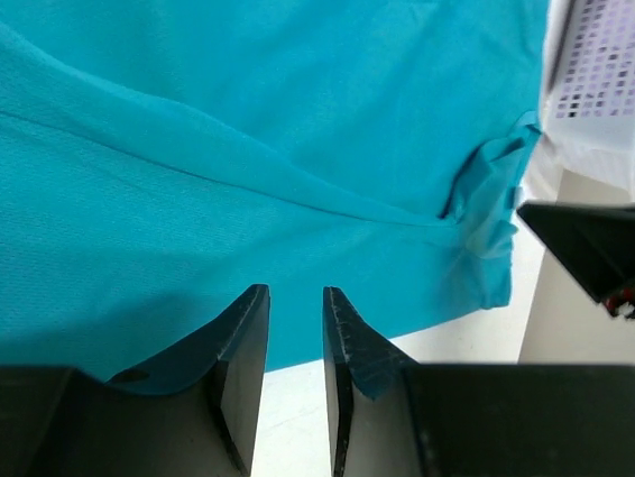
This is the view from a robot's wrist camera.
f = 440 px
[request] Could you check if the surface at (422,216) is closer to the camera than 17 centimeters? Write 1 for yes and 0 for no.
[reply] 0
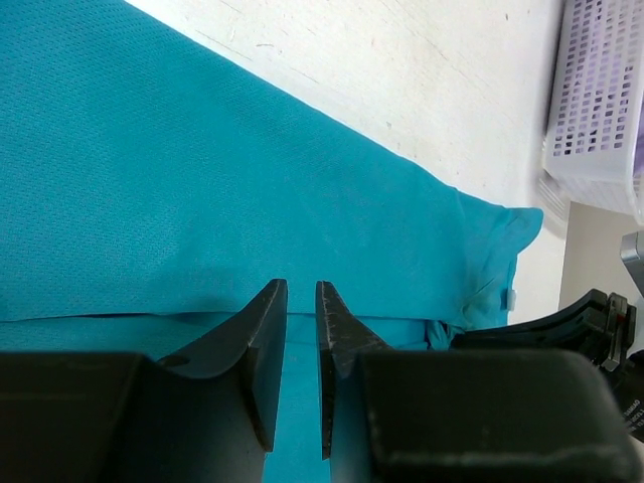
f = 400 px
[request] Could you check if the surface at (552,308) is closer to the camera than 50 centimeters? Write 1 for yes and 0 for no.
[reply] 0
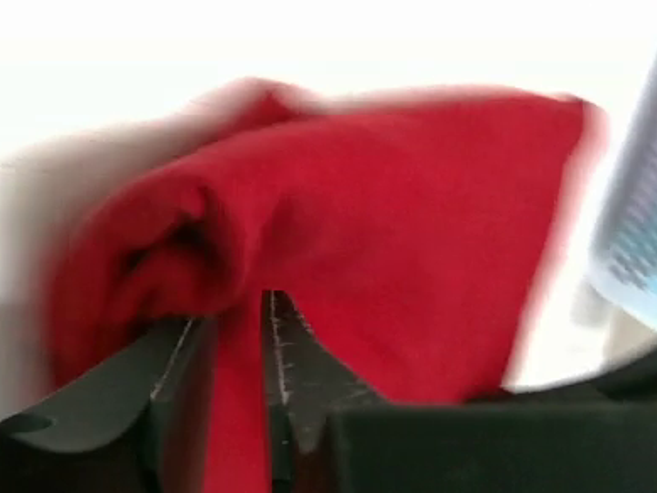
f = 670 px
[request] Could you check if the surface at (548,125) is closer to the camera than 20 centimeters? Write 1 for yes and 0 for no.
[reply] 0
